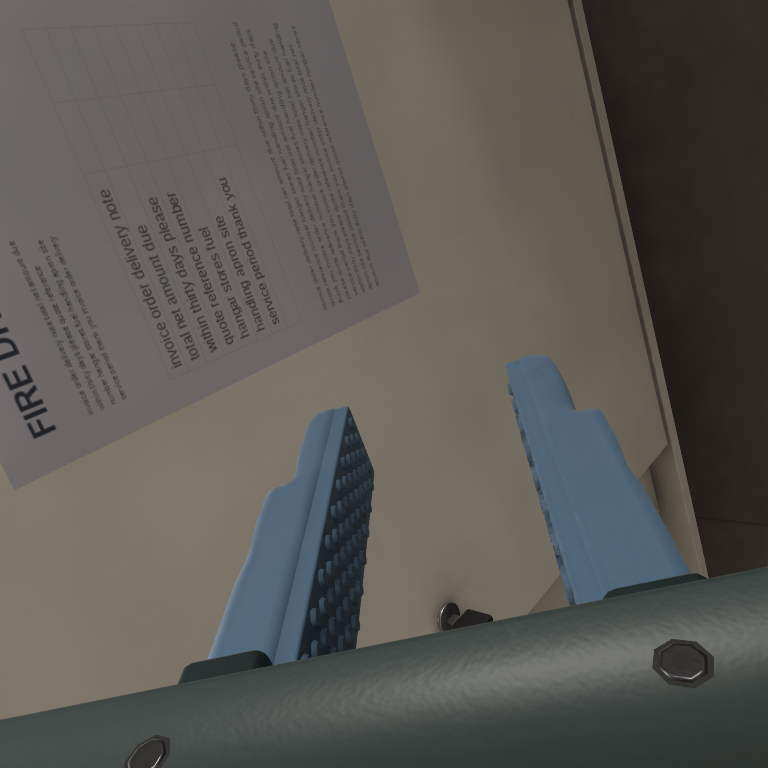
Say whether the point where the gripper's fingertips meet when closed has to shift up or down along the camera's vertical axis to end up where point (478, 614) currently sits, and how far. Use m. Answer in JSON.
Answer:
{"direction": "down", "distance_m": 0.165}

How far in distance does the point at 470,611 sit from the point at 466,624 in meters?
0.015

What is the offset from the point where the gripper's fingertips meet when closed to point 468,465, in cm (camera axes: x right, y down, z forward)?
(5.6, 5.8, 36.7)

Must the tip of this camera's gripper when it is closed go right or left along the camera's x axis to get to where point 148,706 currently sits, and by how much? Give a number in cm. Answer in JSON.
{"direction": "left", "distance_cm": 3.8}

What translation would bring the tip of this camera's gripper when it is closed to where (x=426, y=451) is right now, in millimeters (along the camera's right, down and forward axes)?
(20, 43, 334)

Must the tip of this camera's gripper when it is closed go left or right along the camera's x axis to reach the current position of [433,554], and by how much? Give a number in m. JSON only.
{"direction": "right", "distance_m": 0.025}

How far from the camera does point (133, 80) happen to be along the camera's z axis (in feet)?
1.116

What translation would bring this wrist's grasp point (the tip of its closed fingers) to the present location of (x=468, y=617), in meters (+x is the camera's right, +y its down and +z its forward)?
(0.051, 0.167, 0.329)

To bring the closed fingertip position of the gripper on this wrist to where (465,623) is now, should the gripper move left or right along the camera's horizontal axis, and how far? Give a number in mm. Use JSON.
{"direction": "right", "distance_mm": 48}

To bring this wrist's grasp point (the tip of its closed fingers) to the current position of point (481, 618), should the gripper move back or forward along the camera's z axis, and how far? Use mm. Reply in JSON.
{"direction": "forward", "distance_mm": 323}

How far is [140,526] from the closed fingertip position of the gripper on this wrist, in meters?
0.239

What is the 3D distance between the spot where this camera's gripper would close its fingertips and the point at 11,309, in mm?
238

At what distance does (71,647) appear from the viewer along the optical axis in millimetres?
309

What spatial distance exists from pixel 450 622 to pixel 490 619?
3.2 centimetres

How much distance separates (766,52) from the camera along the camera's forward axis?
2.205 feet

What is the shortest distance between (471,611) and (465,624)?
0.048ft

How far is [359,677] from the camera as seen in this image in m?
0.063

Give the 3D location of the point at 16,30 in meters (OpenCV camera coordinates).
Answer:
(-0.173, -0.167, 0.302)

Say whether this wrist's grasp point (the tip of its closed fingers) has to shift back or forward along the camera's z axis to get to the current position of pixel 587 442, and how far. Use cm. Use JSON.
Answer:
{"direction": "back", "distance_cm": 4.6}

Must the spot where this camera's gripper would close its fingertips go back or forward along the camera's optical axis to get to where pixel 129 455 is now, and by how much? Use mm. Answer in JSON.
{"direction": "forward", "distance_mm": 179}
